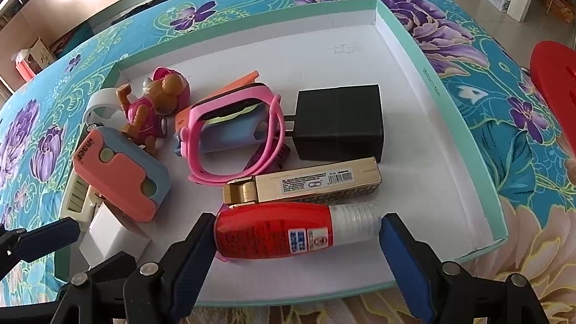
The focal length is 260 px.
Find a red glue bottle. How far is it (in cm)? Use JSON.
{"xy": [275, 230], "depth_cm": 10.4}
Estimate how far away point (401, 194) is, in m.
0.143
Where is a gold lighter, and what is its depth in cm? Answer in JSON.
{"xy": [303, 186], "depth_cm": 12.6}
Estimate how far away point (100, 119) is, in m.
0.176
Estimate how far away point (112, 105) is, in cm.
17.1
